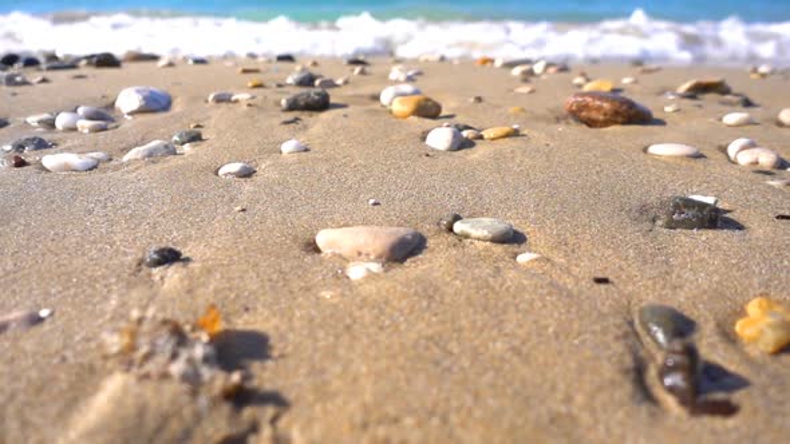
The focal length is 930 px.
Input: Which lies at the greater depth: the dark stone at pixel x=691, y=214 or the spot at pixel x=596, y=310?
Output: the dark stone at pixel x=691, y=214
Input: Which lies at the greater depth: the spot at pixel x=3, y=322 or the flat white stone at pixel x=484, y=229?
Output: the flat white stone at pixel x=484, y=229
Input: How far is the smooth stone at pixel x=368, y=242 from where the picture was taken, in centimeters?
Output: 47 cm
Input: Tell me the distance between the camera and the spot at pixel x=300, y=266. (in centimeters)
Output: 46 cm
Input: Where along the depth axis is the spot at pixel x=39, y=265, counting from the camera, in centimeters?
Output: 46 cm
